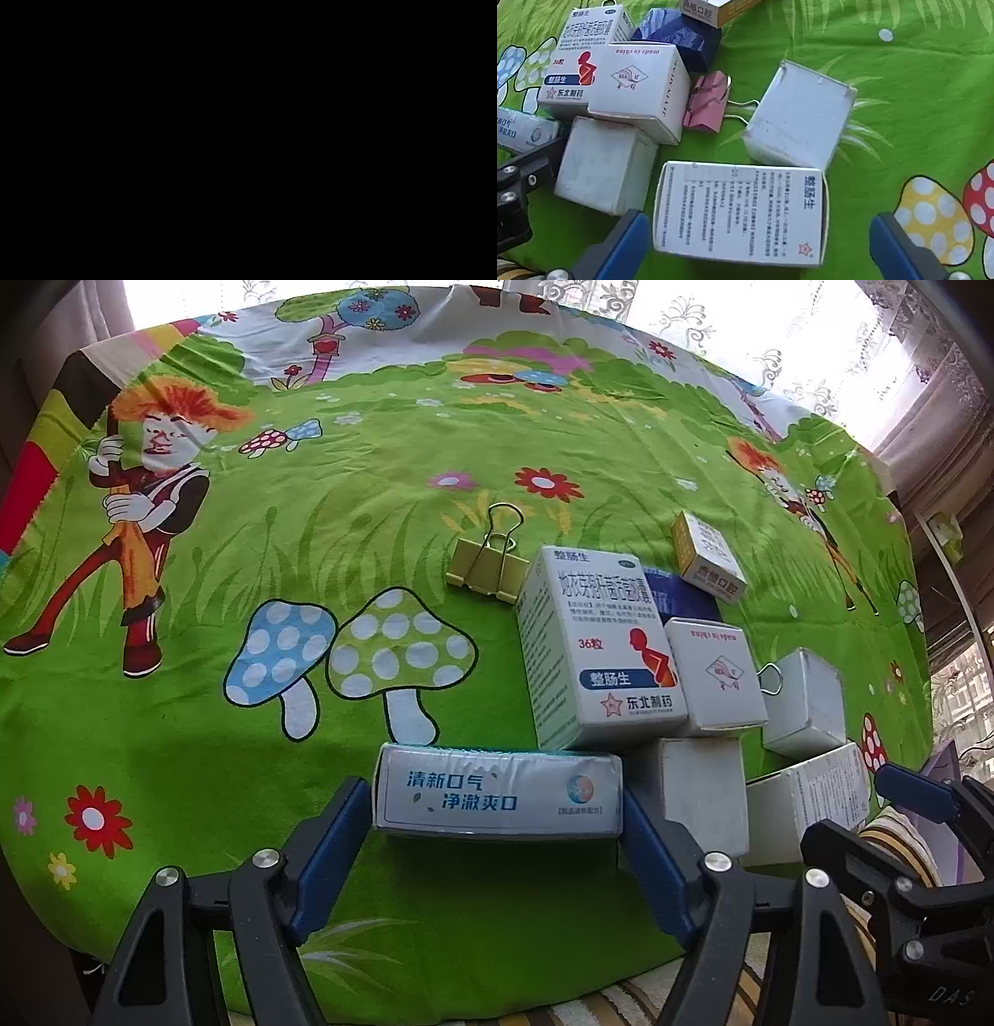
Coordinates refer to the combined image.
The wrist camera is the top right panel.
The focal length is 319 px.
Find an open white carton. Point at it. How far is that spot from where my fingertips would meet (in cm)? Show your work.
Where the fingertips would meet: at (763, 213), depth ≈ 12.9 cm
Open white carton: at (797, 119), depth ≈ 14.3 cm
Forward = object depth - fingertip depth = 14.3 - 12.9 = 1.4 cm
Right of the fingertips ≈ 1.5 cm
Down from the fingertips ≈ -3.9 cm
Straight-line distance = √(forward² + right² + down²) = √(1.4² + 1.5² + (-3.9)²) = 4.4 cm
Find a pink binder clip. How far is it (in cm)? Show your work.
Pixel: (707, 107)
Opposite edges: (700, 131), (715, 71)
Size in the image = √((715 - 700)² + (131 - 71)²) = 62 px
Real size ≈ 3.4 cm
Depth = focal length · real size / size in the image = 319 · 3.4 / 62 = 17.5 cm
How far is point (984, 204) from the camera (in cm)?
15.3
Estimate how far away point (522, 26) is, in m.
0.227
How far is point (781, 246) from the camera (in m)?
0.117
